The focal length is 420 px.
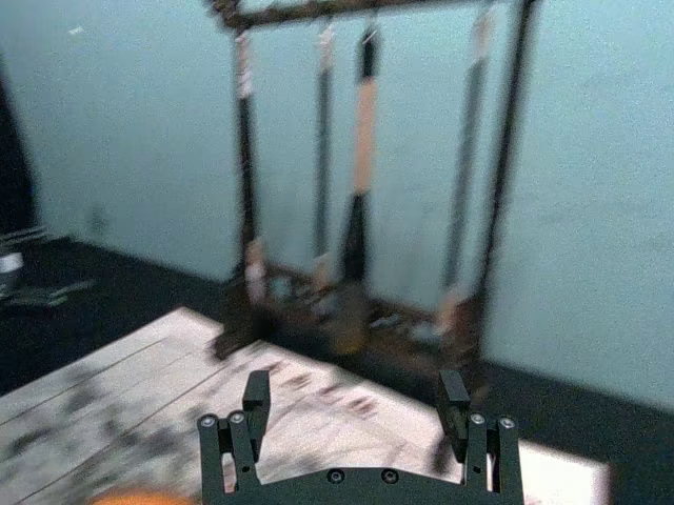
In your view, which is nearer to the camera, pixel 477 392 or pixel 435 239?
pixel 477 392

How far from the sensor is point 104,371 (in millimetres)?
424

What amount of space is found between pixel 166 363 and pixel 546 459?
36.5 centimetres

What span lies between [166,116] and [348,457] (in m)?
0.53

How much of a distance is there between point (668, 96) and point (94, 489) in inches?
20.67

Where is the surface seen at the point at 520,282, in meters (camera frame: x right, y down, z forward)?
(0.187, 0.030, 0.416)

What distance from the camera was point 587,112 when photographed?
1.154 feet

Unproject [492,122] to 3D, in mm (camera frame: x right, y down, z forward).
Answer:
(151, -125, 394)

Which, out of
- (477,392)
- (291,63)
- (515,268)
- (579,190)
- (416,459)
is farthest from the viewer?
(291,63)

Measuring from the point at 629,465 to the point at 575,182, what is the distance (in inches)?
9.19

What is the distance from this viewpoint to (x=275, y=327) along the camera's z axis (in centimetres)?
50.1

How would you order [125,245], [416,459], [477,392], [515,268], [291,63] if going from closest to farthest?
[416,459]
[477,392]
[515,268]
[291,63]
[125,245]

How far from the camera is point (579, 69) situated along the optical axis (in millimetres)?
347

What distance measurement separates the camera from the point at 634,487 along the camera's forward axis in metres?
0.30

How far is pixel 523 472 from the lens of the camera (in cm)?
31.1

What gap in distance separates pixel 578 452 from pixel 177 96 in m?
0.63

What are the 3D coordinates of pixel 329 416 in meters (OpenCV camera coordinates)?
(-0.005, 0.144, 0.365)

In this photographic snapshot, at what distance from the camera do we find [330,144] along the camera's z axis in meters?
0.49

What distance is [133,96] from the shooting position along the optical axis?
64.0 centimetres

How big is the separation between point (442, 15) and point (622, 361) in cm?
37.0

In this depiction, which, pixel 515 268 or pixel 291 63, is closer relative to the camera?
pixel 515 268

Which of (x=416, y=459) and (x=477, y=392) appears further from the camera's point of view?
(x=477, y=392)

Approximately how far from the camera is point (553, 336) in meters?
0.41
